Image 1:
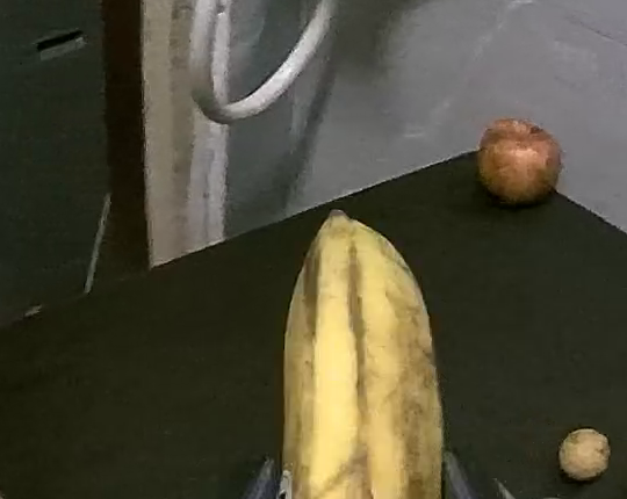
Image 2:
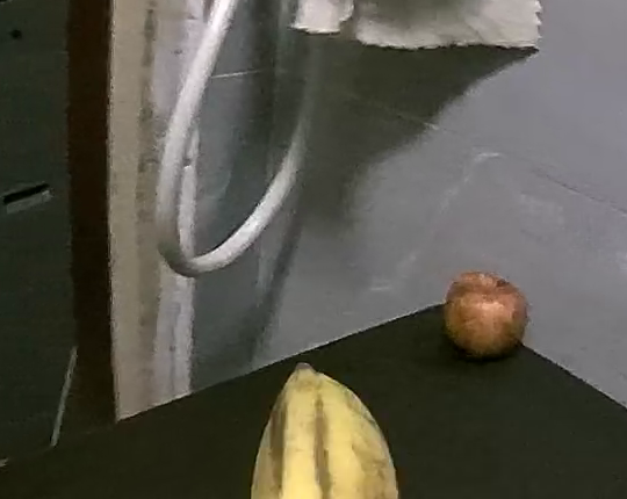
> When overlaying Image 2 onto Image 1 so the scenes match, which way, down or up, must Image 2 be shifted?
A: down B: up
B
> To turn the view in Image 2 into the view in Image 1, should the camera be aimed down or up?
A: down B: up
A
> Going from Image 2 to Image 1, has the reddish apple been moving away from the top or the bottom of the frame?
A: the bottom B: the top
A
